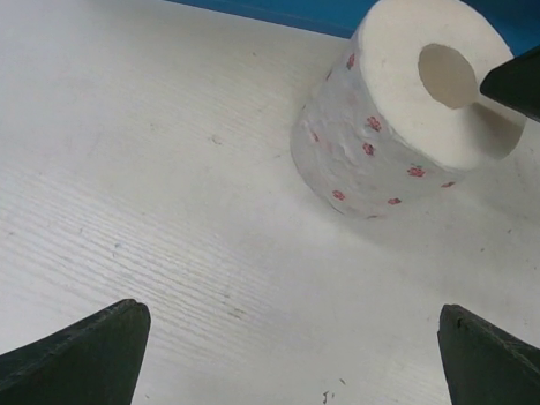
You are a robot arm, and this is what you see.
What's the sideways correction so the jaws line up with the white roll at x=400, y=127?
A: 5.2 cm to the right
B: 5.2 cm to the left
A: 5.2 cm to the right
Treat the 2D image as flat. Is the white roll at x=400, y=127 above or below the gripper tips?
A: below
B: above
B: above
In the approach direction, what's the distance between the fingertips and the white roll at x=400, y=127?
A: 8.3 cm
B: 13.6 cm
B: 13.6 cm
